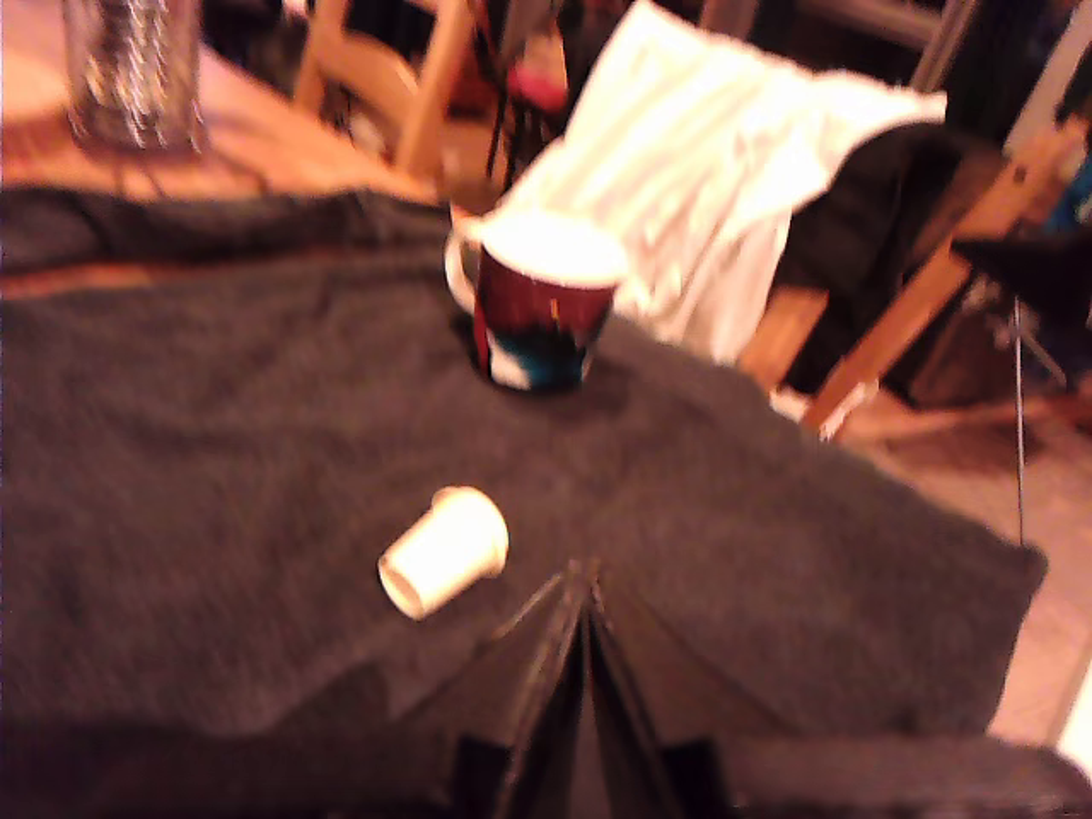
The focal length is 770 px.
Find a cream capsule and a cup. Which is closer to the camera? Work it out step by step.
Cream capsule: at (446, 550), depth ≈ 29.2 cm
Cup: at (543, 299), depth ≈ 40.0 cm
Compare the depths: 29.2 < 40.0
Closer to the camera: cream capsule
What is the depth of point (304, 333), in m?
0.43
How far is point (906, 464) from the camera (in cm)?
202.5
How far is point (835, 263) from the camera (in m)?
0.57
